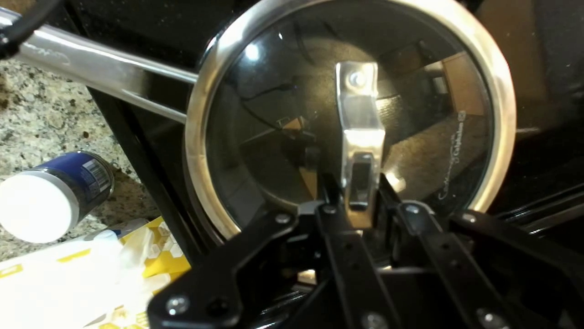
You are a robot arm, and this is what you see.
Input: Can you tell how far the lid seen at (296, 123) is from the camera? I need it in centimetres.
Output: The range from the camera to the lid seen at (296, 123) is 18.7 centimetres.
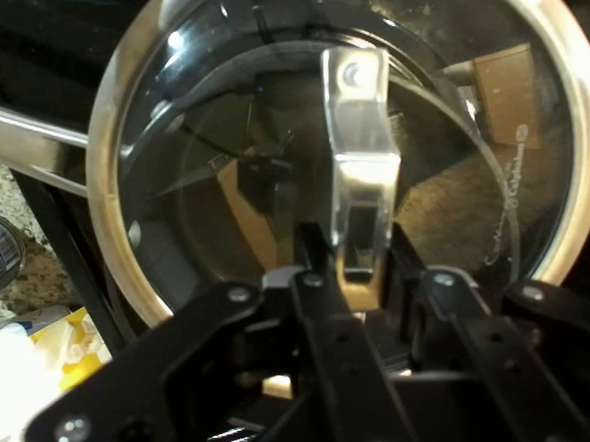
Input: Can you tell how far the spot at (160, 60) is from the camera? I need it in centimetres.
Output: The range from the camera to the spot at (160, 60) is 17.6 centimetres.
